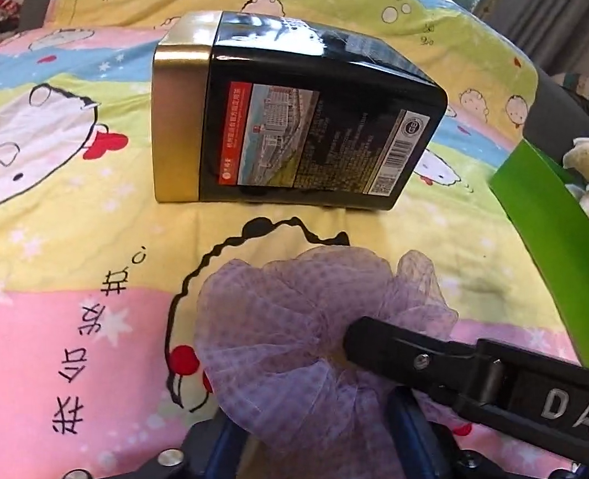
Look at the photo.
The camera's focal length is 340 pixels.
Looking through the camera, the surface at [111, 370] is about 11 centimeters away.
From the green container @ [568, 254] to the surface at [285, 137] it is 25 centimeters.
Between the surface at [285, 137] and the green container @ [568, 254], the lens is nearest to the surface at [285, 137].
